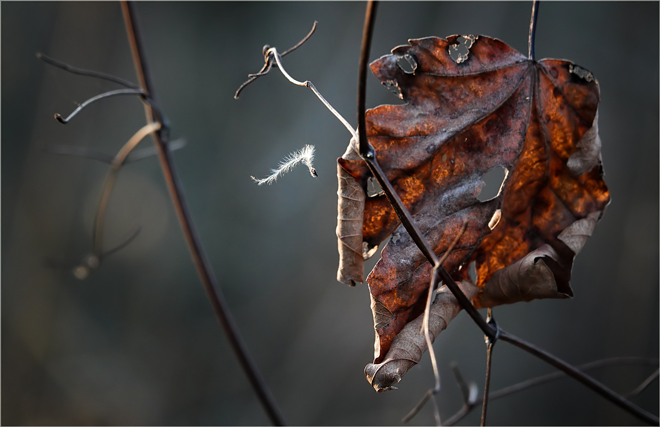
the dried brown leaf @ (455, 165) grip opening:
0.064 meters.
